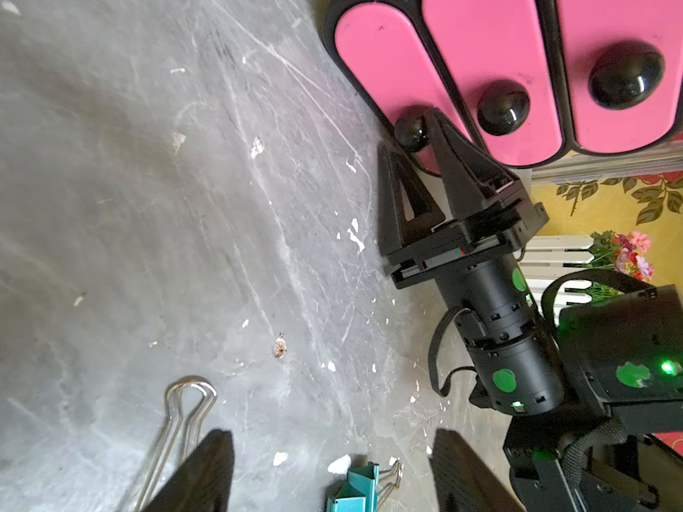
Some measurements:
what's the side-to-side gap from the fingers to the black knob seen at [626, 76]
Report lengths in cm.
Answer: 15.1 centimetres to the right.
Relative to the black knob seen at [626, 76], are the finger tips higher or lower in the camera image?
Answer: Lower.
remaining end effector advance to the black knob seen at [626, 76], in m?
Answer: 0.128 metres.
